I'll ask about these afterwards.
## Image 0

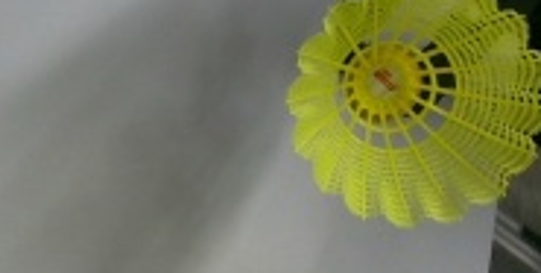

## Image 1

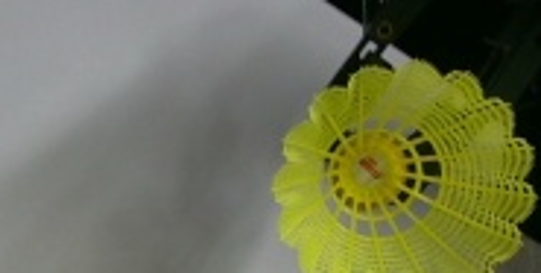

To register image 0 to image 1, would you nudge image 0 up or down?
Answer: Down.
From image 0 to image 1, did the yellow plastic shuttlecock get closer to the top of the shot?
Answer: No.
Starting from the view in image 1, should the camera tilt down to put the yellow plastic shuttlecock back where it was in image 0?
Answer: Yes.
